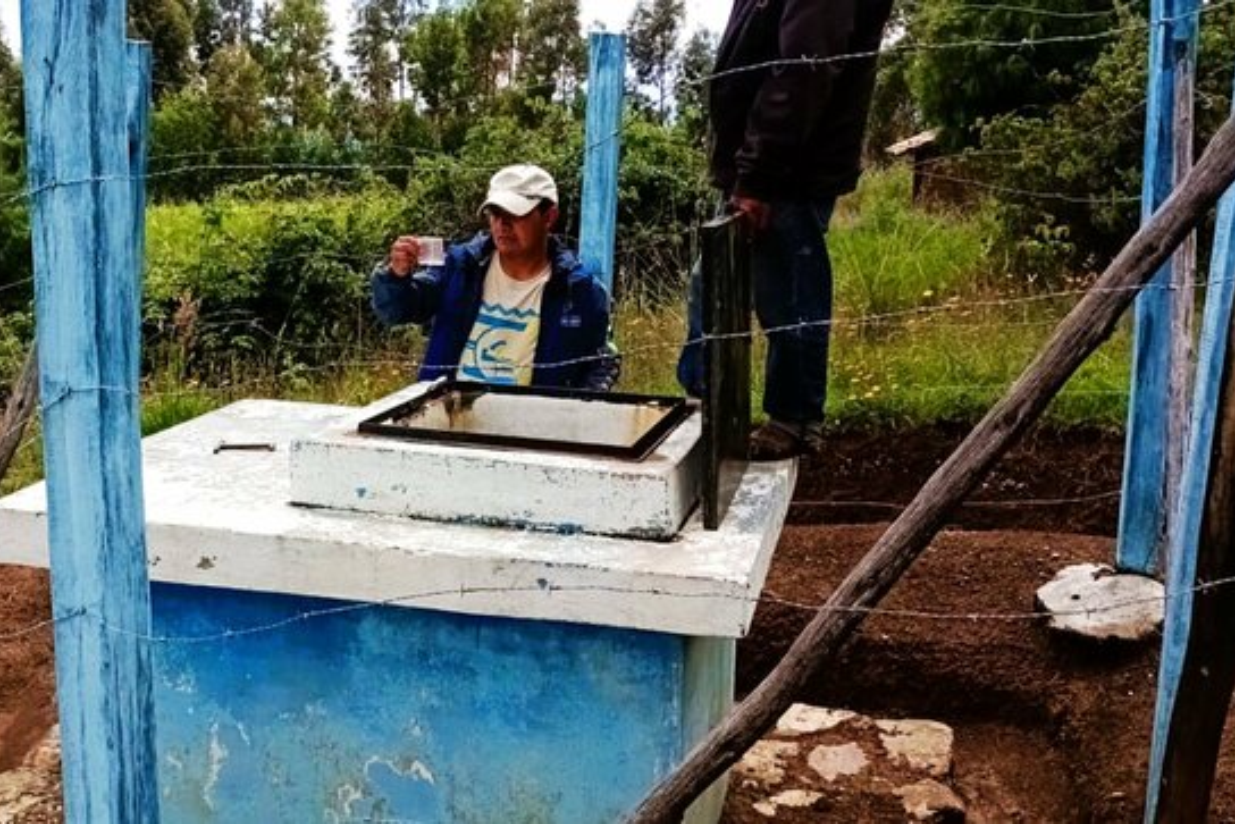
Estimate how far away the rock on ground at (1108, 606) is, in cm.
401.6
